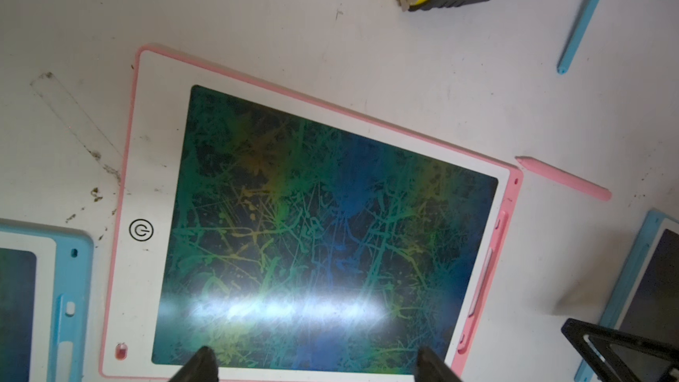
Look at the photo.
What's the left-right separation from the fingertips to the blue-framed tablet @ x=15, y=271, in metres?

Should be 0.168 metres to the left.

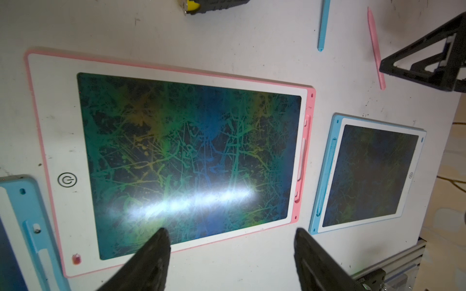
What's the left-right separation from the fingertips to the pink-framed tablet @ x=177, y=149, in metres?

Should be 0.058 metres to the left.

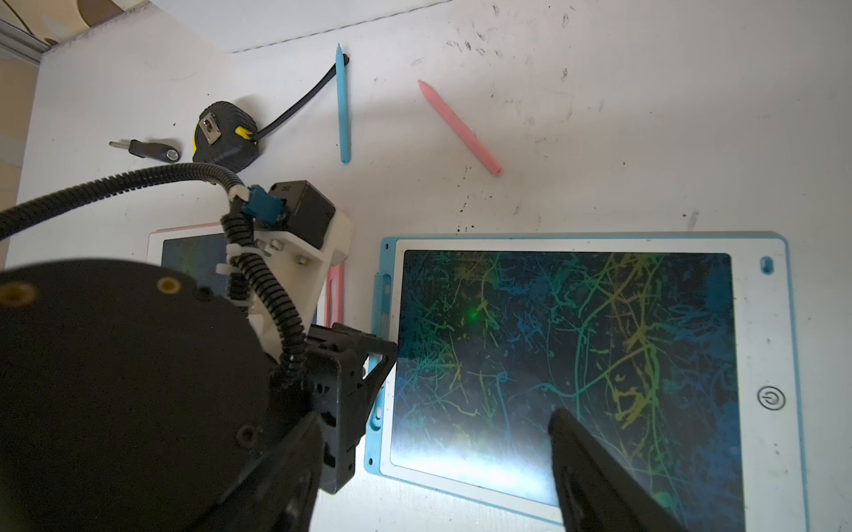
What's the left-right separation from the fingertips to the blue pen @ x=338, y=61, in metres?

Should be 0.097 metres to the left.

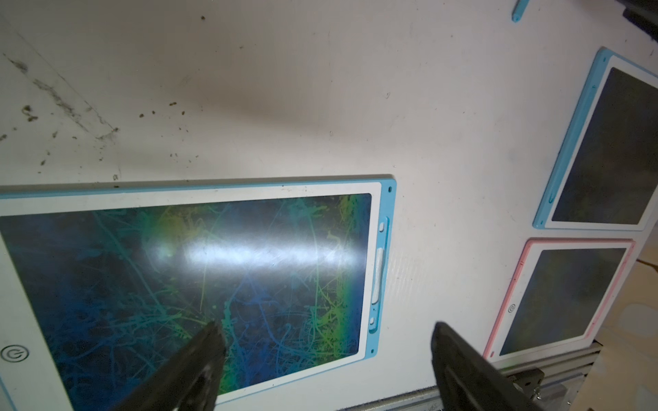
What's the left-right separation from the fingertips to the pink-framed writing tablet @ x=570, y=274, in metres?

Should be 0.363 metres to the right.

